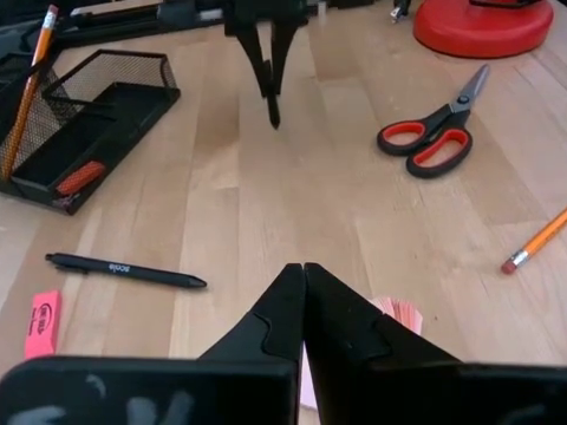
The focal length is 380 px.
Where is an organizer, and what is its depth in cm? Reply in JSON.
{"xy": [96, 108], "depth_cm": 39.3}
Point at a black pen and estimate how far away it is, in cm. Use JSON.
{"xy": [70, 263], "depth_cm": 30.9}
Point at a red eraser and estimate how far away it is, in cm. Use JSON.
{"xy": [46, 301], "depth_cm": 28.9}
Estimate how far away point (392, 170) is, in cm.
33.7
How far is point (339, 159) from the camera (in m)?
0.354
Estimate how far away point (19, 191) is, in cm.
36.1
